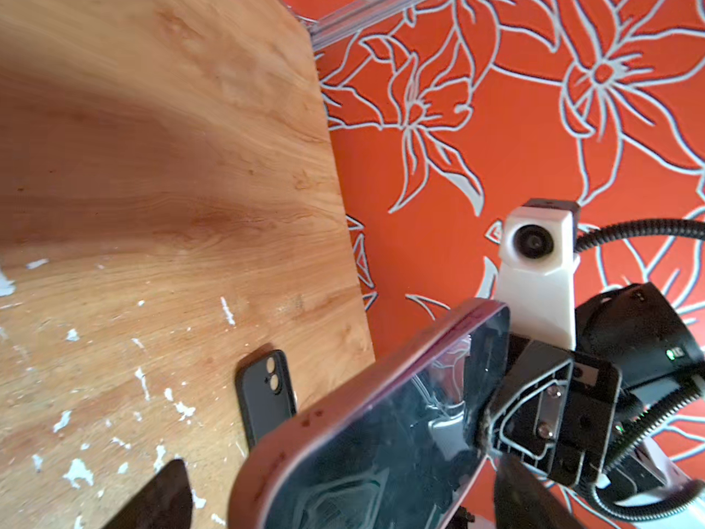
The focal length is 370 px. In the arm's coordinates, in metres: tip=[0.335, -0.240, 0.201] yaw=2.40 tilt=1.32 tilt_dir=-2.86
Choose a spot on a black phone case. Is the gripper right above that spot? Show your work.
Black phone case: at (267, 408)
Spot straight below the gripper: (333, 477)
Error right in the picture ≈ 0.226 m (measured in the arm's xy plane; from this camera angle, the point appears left of the landing spot)
Error up in the picture ≈ 0.061 m
Picture right, in the arm's axes = (cos(yaw), sin(yaw)) = (cos(2.40), sin(2.40)) = (-0.737, 0.675)
Picture up, in the arm's axes = (-sin(yaw), cos(yaw)) = (-0.675, -0.737)
Move = error right · picture right + error up · picture up = 0.226 · (-0.737, 0.675) + 0.061 · (-0.675, -0.737) = (-0.208, 0.108) m
New position = tip + move = (0.335, -0.240) + (-0.208, 0.108) = (0.127, -0.132) m
Distance to move = √((-0.208)² + 0.108²) = 0.234 m
Lined up (within 0.02 m)? 0.234 ≥ 0.02, so no
